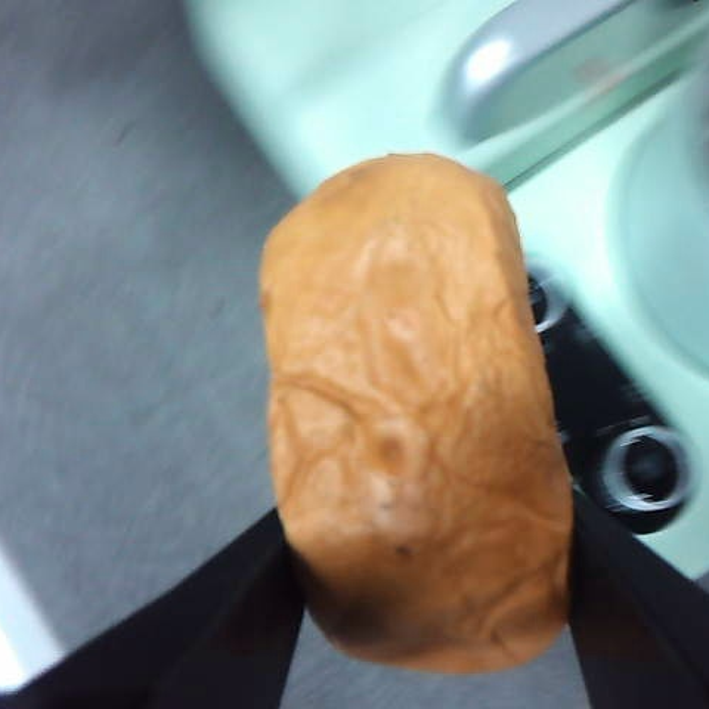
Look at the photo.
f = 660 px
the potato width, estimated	4.6 cm
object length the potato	8.6 cm
